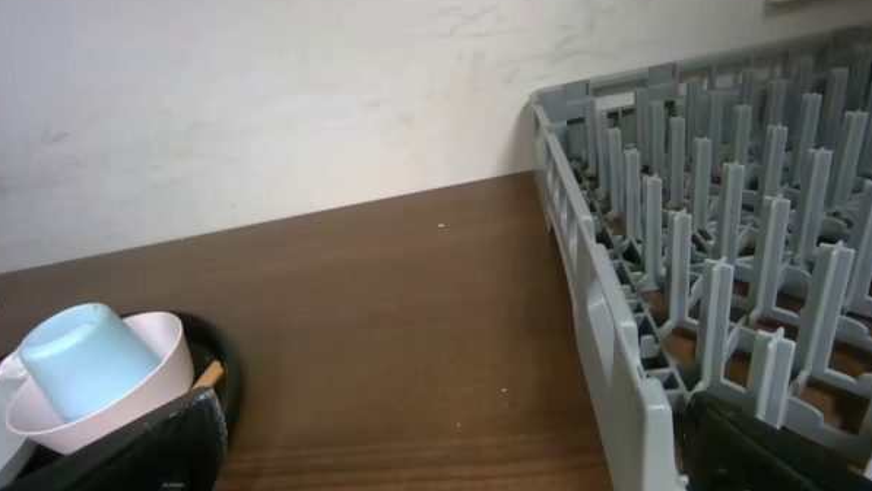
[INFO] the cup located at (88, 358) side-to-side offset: left by 24.8 cm
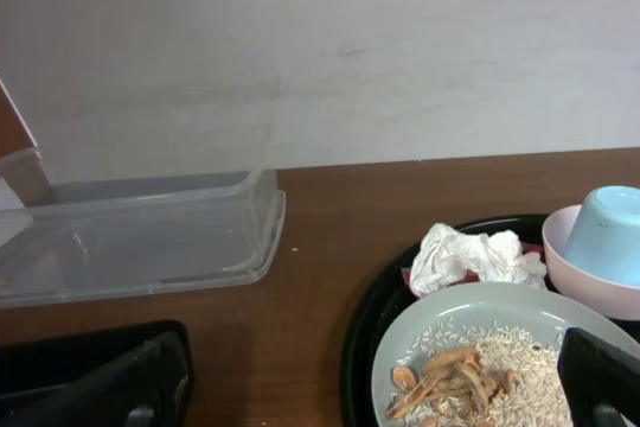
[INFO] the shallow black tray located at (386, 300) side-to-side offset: right by 1.1 cm
